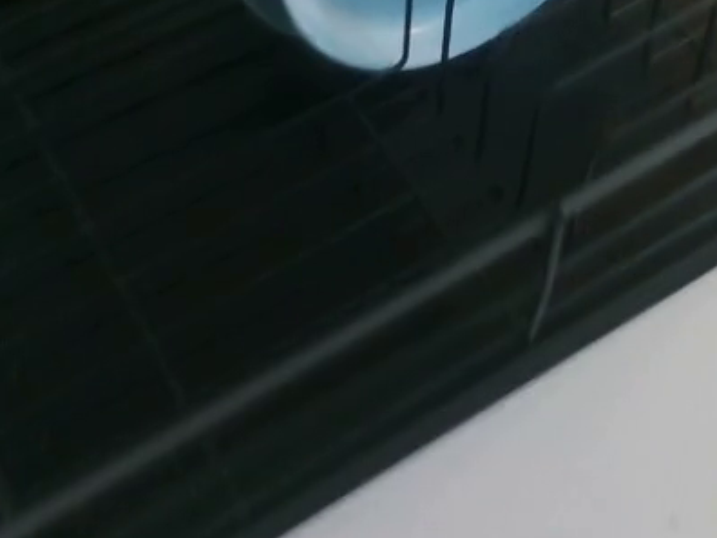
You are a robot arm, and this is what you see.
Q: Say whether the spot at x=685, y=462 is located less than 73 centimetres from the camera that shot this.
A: yep
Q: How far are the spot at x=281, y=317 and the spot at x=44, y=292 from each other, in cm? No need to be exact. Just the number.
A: 10
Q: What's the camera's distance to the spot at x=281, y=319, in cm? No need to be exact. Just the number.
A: 44
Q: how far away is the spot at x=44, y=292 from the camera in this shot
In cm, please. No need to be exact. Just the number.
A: 45
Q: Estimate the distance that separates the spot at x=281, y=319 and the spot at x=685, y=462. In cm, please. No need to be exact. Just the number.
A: 16
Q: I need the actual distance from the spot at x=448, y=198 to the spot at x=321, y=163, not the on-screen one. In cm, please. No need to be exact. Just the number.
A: 6
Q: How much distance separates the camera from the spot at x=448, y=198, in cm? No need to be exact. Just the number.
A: 46
